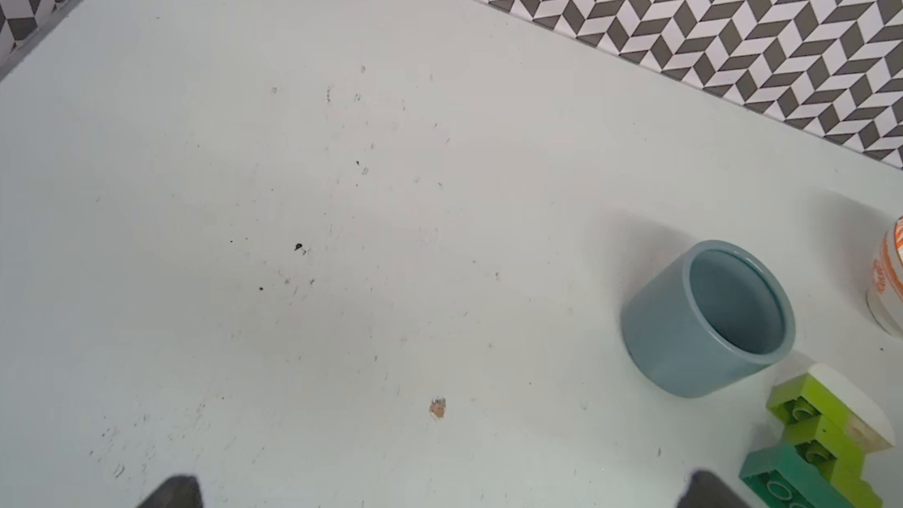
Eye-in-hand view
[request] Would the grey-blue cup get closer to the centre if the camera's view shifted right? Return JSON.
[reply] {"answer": "yes"}
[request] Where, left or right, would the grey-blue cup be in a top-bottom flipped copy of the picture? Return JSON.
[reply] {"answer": "right"}
